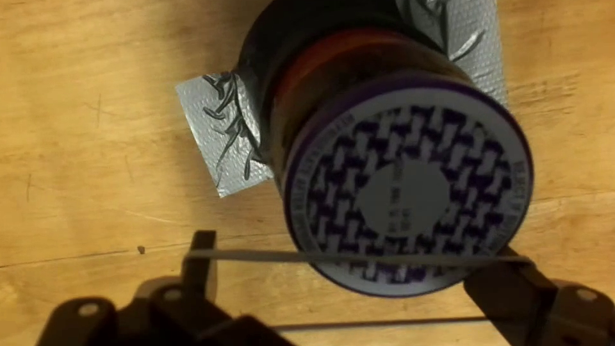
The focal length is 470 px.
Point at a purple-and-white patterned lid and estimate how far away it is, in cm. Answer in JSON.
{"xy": [407, 182], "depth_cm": 12.5}
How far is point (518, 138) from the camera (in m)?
0.118
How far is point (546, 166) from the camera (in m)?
0.265
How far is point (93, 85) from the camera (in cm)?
25.2
